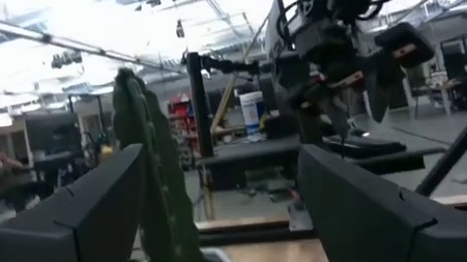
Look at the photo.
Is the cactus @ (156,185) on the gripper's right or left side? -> left
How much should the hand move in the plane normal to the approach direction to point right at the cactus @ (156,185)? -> left 1.9 inches; down 5.6 inches
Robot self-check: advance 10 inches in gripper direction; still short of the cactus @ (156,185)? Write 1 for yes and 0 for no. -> 0
